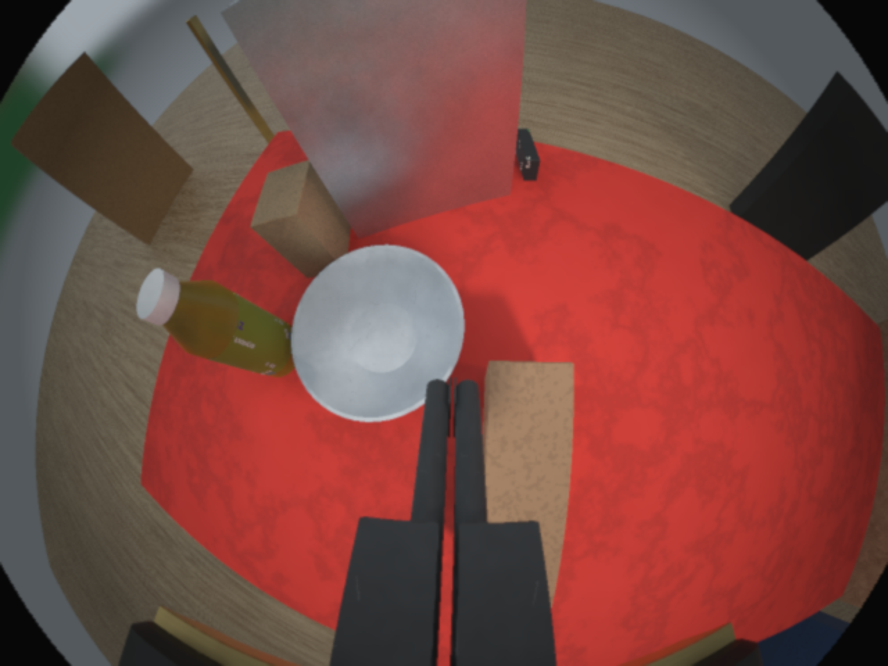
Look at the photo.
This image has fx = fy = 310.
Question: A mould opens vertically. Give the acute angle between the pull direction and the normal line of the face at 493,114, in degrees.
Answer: 90

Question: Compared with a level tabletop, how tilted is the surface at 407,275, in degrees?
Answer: 40

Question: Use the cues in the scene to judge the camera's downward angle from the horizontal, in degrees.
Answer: 74

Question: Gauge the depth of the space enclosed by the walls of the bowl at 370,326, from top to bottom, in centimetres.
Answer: 3.0

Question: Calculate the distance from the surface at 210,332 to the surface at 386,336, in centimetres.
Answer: 13.2

